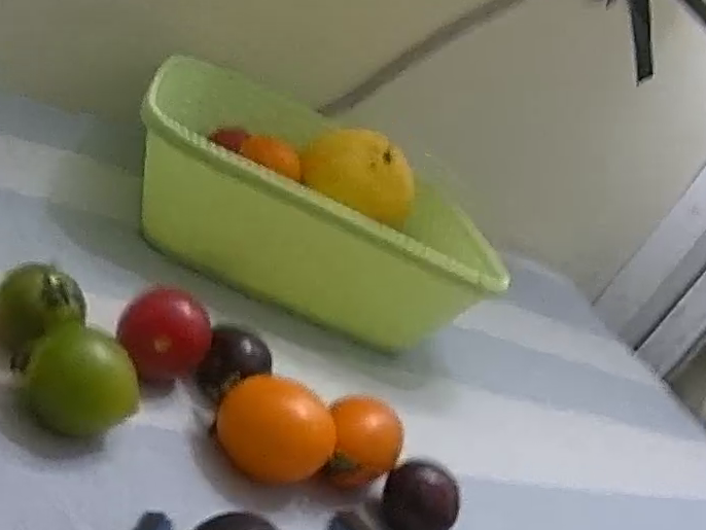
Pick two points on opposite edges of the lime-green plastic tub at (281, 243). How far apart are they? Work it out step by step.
Physical size ~ 15.0 cm
Opposite edges: (146, 137), (483, 297)
Apparent size = sqrt((483 - 146)**2 + (297 - 137)**2) = 373 px
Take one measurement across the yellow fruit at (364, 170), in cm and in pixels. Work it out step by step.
Physical size ~ 6.0 cm
Opposite edges: (312, 144), (414, 195)
Apparent size = sqrt((414 - 312)**2 + (195 - 144)**2) = 114 px
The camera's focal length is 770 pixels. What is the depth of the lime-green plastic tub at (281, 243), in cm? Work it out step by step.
Depth = focal length * physical size / apparent size = 770 * 15.0 / 373 = 31.0 cm
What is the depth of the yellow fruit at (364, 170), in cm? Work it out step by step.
Depth = focal length * physical size / apparent size = 770 * 6.0 / 114 = 40.5 cm
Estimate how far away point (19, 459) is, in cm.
18.9
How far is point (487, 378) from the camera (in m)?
0.376
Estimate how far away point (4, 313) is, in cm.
20.8
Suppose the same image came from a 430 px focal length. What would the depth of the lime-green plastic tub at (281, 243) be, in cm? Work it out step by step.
Depth = focal length * physical size / apparent size = 430 * 15.0 / 373 = 17.3 cm
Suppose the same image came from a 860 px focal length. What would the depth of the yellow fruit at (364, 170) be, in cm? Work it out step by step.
Depth = focal length * physical size / apparent size = 860 * 6.0 / 114 = 45.3 cm
